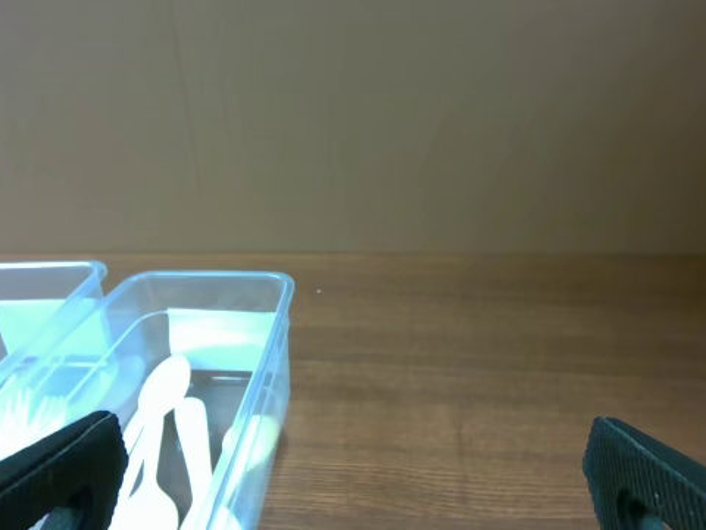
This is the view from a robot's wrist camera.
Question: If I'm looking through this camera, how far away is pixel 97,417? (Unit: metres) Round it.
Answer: It's roughly 0.09 metres from the lens.

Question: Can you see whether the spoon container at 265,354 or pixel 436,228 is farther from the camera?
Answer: It's pixel 436,228.

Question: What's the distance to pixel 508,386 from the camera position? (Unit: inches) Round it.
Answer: It's 16 inches away.

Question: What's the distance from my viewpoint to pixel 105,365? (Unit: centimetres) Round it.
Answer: Maybe 37 centimetres.

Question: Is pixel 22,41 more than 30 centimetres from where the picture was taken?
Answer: yes

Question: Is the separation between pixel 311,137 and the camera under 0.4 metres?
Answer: no

